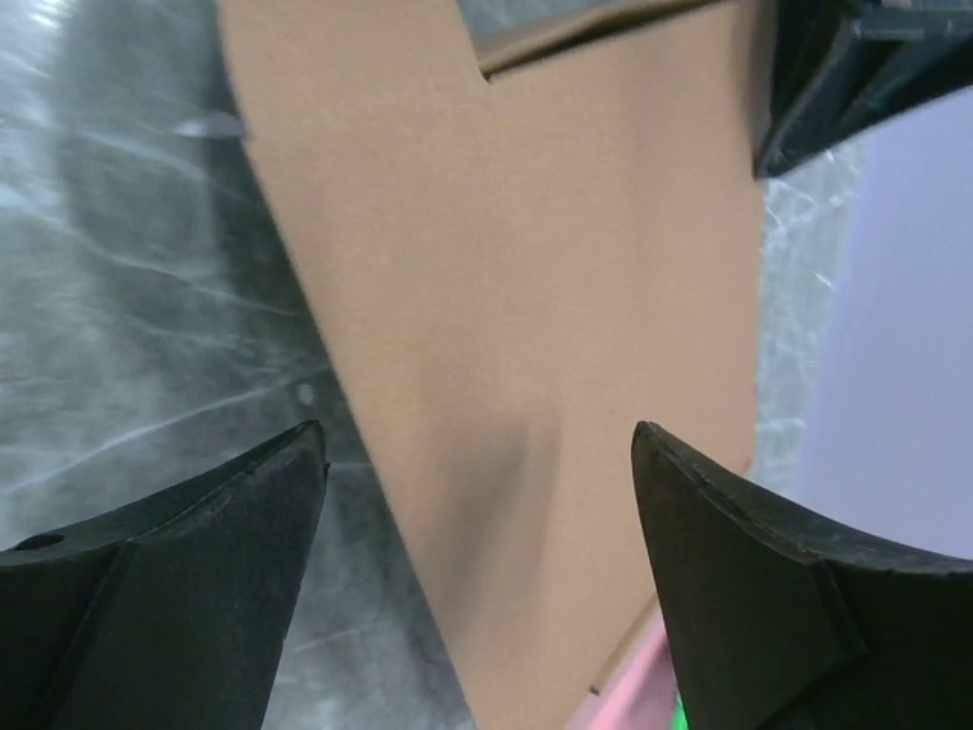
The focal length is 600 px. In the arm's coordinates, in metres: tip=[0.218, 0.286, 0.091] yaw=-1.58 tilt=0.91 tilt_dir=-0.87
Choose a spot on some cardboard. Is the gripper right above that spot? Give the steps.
Cardboard: pixel (525, 247)
Going straight down, the gripper lands at: (453, 424)
Offset right in the image ≈ 0.027 m
Offset up in the image ≈ 0.042 m
Image right, in the arm's axes = (cos(yaw), sin(yaw)) = (cos(-1.58), sin(-1.58)) = (-0.009, -1.000)
Image up, in the arm's axes = (-sin(yaw), cos(yaw)) = (1.000, -0.009)
Move = offset right × image right + offset up × image up = 0.027 × (-0.009, -1.000) + 0.042 × (1.000, -0.009) = (0.042, -0.027) m
Target = tip + move = (0.218, 0.286) + (0.042, -0.027) = (0.260, 0.259) m
Distance to move = √(0.042² + (-0.027)²) = 0.050 m
Lined up (within 0.02 m)? 0.050 ≥ 0.02, so no
